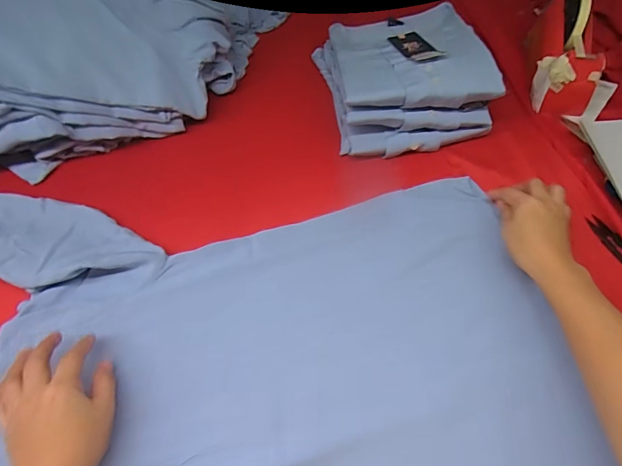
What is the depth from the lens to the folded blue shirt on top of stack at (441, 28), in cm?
56.8
